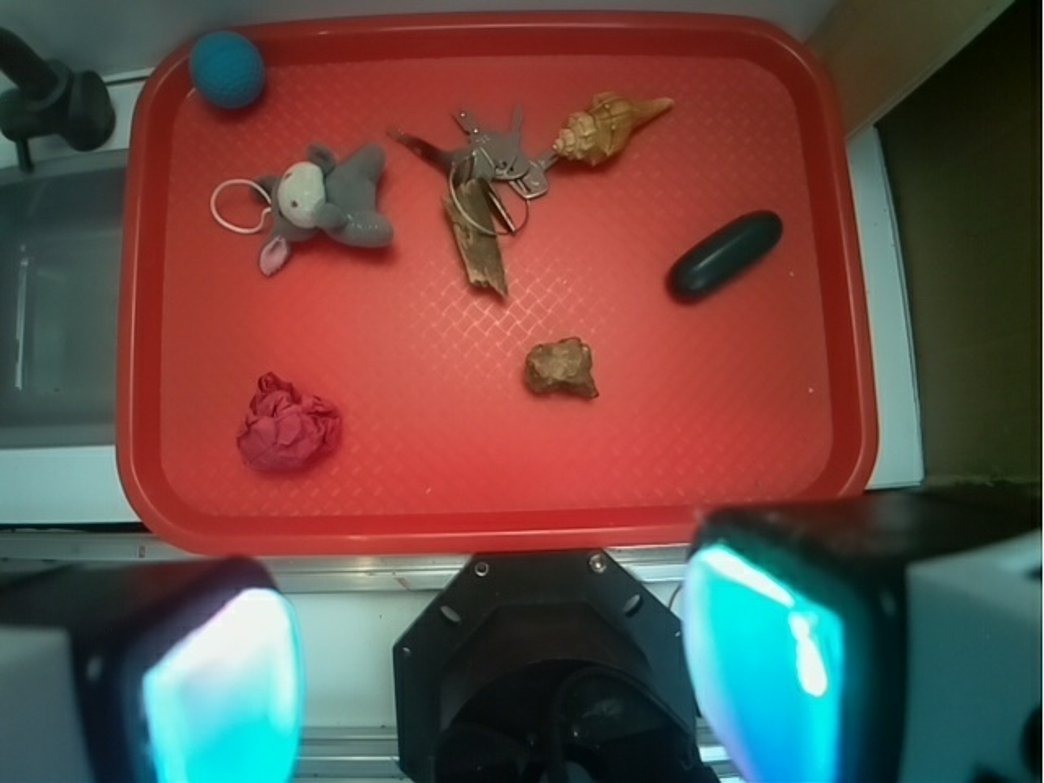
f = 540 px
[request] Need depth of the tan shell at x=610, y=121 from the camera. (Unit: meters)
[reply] 0.311 m.
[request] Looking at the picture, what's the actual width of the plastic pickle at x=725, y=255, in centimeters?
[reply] 2.8 cm or so.
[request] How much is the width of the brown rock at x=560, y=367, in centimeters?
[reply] My estimate is 3.7 cm.
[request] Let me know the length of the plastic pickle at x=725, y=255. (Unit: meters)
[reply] Estimated 0.078 m.
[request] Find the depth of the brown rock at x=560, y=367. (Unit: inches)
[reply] I'd estimate 11.7 in.
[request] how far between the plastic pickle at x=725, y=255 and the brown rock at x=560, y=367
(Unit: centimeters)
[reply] Looks like 11.7 cm.
